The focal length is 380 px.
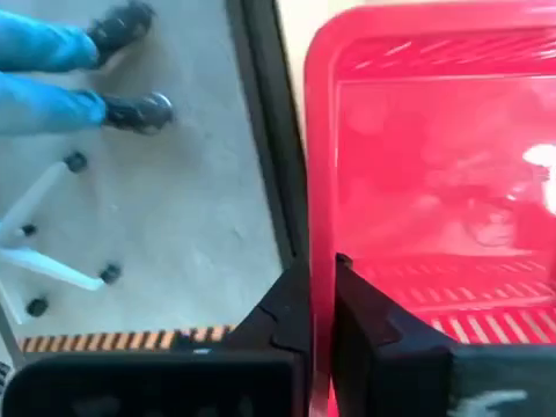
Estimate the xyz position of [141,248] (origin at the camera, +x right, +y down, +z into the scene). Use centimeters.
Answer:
(-43.9, 12.9, 121.2)

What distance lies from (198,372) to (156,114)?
42.66 inches

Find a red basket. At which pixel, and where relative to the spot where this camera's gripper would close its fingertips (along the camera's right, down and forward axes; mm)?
(458, 174), offset (64, -33, 47)

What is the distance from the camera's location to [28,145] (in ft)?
3.90

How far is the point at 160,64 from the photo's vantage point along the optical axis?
102.0 cm

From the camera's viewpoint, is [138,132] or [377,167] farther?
[138,132]

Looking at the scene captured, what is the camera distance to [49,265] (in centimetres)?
122.7

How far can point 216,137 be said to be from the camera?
105.2 cm

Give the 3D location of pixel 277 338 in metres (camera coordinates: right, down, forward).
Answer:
(0.000, 0.021, 0.062)

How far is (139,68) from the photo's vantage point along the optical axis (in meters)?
1.03

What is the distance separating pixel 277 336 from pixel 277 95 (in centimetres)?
11.8

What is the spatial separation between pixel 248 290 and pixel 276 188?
1049 millimetres

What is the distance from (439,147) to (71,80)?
1.20m

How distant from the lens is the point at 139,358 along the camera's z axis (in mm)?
35

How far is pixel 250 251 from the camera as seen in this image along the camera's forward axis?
3.733 feet

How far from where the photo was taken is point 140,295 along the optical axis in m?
1.27

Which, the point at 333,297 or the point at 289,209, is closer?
the point at 333,297

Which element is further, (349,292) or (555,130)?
(555,130)
